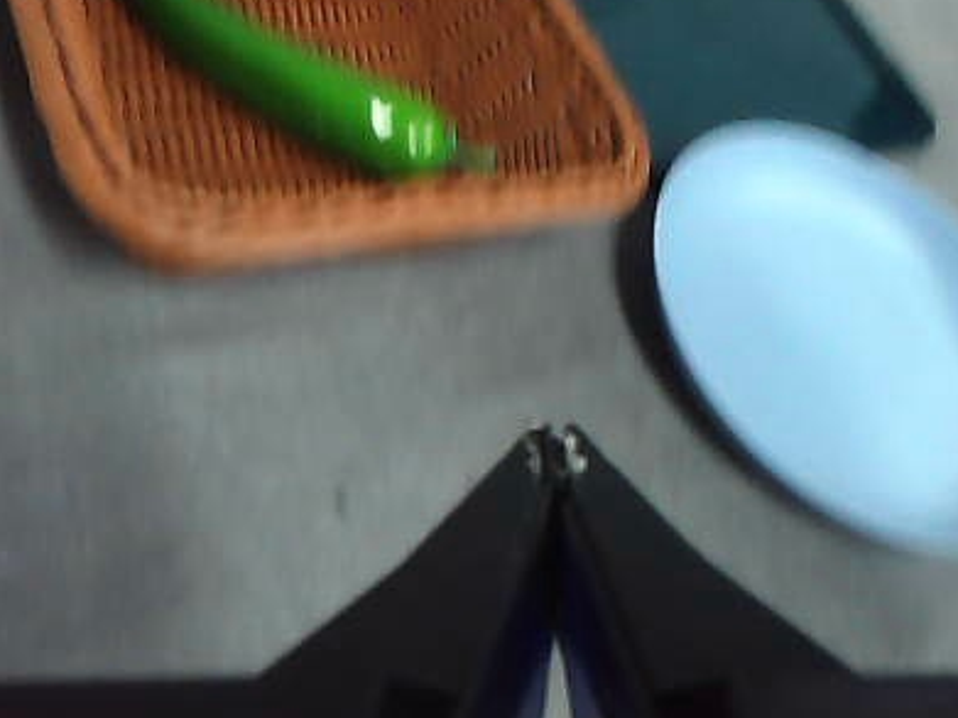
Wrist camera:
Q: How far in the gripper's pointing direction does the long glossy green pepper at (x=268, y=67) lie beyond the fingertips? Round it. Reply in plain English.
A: The long glossy green pepper at (x=268, y=67) lies ahead of the gripper tips, along the gripper axis, by 10 inches.
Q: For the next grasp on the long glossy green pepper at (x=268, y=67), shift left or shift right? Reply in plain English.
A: With the gripper as reference, the long glossy green pepper at (x=268, y=67) sits to the left.
